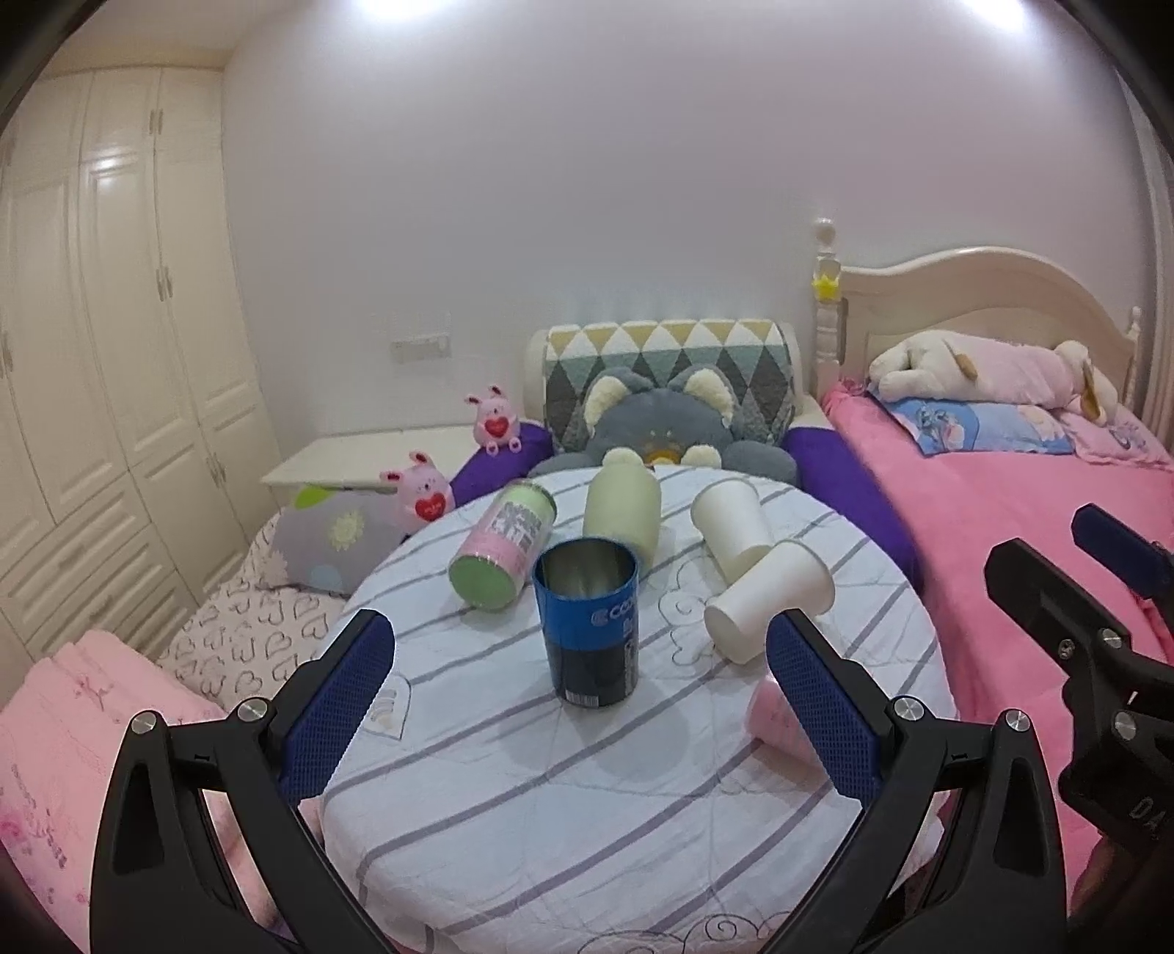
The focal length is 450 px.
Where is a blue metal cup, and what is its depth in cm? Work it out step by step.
Pixel: (585, 581)
Edges: (541, 622), (637, 622)
Size in the image = 637 - 541 = 96 px
True size ~ 5.7 cm
Distance = focal length * true size / size in the image = 450 * 5.7 / 96 = 26.7 cm
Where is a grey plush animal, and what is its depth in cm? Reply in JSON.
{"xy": [687, 422], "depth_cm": 98.8}
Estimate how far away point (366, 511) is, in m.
1.113
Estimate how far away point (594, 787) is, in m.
0.232
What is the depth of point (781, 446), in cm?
100.7
